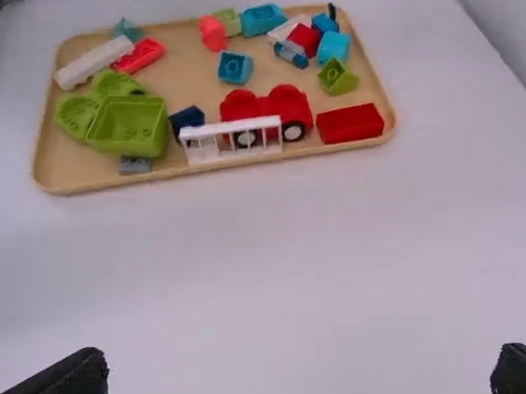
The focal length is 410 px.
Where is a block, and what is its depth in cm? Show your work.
Location: (235, 66)
Edge pixels: (219, 65), (251, 71)
Apparent size = √((251 - 219)² + (71 - 65)²) = 33 px
Actual size ≈ 3.9 cm
Depth = focal length · actual size / apparent size = 410 · 3.9 / 33 = 48.5 cm
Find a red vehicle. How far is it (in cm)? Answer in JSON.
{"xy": [286, 102], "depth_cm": 42.9}
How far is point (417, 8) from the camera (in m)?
0.585
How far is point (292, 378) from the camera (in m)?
0.306
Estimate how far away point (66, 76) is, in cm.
47.5
